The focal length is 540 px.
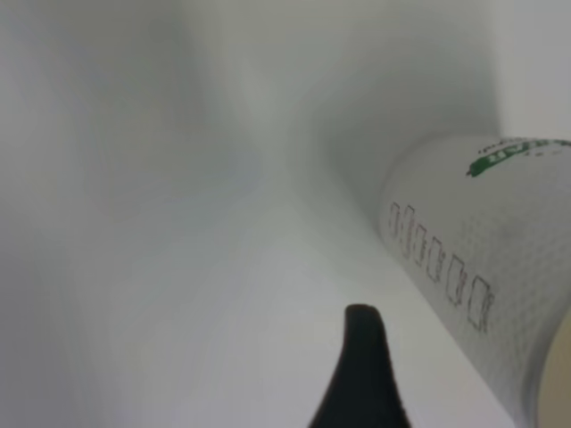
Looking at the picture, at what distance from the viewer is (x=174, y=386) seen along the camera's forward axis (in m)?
0.247

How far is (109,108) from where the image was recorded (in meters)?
0.208

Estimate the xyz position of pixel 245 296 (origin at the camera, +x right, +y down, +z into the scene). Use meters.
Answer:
(-0.020, 0.034, 0.244)

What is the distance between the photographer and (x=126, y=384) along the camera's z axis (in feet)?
0.790

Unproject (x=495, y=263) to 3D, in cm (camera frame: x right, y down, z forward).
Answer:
(5.2, 1.1, 14.1)

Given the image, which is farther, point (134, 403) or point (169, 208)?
point (134, 403)

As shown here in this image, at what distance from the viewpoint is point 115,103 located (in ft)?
0.682

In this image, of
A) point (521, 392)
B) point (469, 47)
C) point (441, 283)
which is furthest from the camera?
point (469, 47)

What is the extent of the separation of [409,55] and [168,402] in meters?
0.185

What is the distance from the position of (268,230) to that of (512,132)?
0.401 feet

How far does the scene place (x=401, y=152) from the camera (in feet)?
0.795

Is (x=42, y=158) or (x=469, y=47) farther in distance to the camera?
(x=469, y=47)

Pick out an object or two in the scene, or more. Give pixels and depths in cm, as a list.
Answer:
- cup wall (472, 267): 14.9 cm

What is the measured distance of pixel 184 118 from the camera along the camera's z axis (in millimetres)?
216

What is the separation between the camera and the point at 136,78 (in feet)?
0.679

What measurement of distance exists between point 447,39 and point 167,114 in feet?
0.399

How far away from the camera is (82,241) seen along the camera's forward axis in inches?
8.64

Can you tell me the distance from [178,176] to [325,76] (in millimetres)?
73
